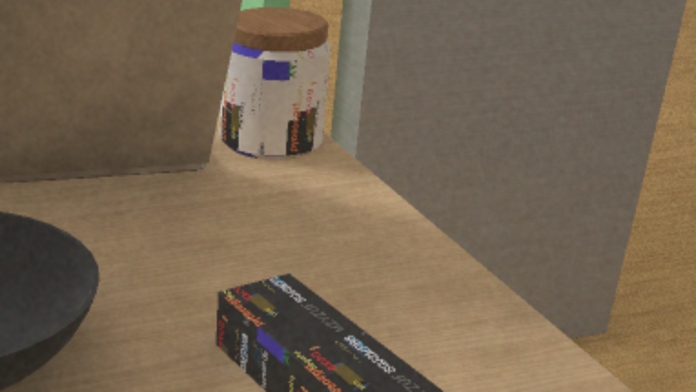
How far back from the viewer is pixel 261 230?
2.511 ft

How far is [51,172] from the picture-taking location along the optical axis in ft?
2.650

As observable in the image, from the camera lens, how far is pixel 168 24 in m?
0.724

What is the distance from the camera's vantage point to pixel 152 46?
2.412 feet
